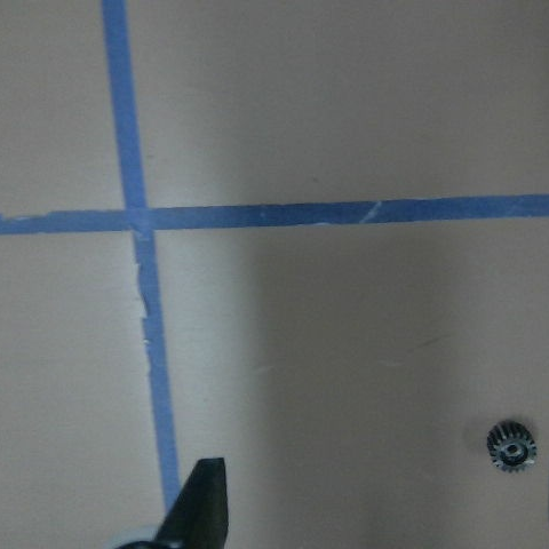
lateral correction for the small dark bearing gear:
right
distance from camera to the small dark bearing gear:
10.2 inches
